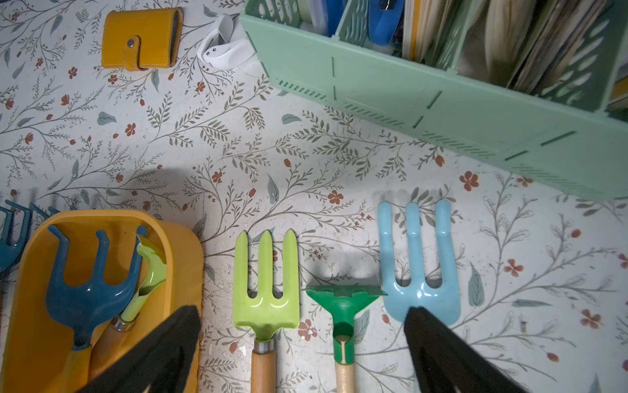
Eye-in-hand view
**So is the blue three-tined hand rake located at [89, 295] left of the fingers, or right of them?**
left

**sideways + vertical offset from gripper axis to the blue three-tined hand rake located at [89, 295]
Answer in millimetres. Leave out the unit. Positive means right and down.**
-238, 114

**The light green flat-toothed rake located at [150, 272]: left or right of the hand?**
left

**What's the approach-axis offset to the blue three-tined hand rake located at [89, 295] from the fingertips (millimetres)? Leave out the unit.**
104

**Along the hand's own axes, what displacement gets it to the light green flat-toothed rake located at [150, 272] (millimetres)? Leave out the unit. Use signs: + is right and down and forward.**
-175, 97, 119

